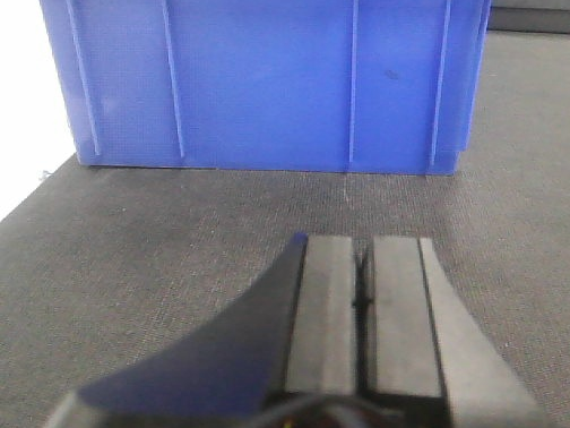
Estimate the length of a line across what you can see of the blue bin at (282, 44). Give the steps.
Actual span ≈ 32.2 cm
Endpoints: (50, 39), (482, 50)
Apparent span = sqrt((482 - 50)^2 + (50 - 39)^2) = 432 px
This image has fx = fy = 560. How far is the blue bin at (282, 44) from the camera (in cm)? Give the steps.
Depth = focal length * actual span / apparent span = 560 * 32.2 / 432 = 41.7 cm
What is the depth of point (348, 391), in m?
0.071
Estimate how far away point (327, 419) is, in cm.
6.3
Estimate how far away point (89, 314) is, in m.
0.303
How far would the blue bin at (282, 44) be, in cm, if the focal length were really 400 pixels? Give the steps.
Depth = focal length * actual span / apparent span = 400 * 32.2 / 432 = 29.8 cm
